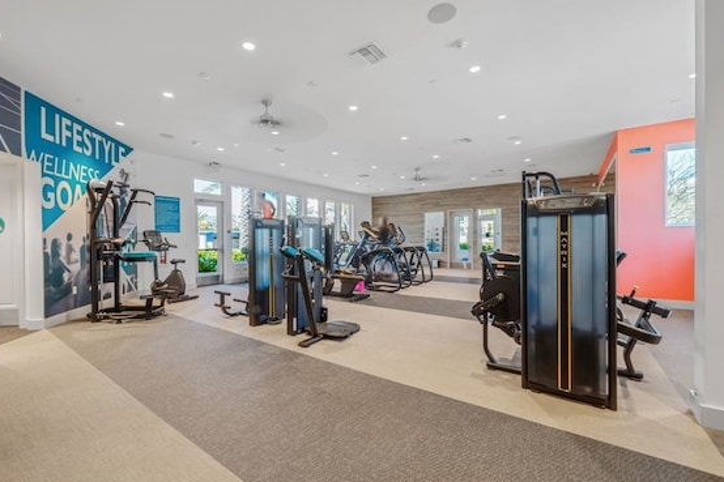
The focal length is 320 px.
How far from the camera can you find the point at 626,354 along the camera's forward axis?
3.04 metres

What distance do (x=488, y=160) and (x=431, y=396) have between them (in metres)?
7.77

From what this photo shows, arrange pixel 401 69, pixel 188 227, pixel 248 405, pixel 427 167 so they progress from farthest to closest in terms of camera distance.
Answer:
1. pixel 427 167
2. pixel 188 227
3. pixel 401 69
4. pixel 248 405

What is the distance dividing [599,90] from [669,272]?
3.66 meters

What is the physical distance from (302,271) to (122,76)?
135 inches

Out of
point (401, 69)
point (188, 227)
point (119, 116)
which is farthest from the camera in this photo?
point (188, 227)

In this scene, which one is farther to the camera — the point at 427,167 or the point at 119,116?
the point at 427,167

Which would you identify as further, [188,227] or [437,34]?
[188,227]

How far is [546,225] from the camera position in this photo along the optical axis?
8.66 ft

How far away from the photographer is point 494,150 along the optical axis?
8048 mm

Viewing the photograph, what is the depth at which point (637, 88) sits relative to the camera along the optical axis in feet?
15.4

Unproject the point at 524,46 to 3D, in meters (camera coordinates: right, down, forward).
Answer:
(1.75, -2.12, 3.60)

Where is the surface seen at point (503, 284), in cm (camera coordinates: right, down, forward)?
(132, 41, 309)

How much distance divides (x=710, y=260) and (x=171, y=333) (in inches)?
217

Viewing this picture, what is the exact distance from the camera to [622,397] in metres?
2.70

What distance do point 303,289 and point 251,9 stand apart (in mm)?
2942

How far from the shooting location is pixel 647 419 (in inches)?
93.1

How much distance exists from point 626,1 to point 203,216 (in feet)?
29.7

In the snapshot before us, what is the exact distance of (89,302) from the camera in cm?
540

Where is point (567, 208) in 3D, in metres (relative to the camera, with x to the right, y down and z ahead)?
(1.56, -0.25, 2.54)

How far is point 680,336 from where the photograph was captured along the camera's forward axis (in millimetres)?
4400

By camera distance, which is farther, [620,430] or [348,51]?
[348,51]

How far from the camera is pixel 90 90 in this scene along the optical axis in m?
4.28
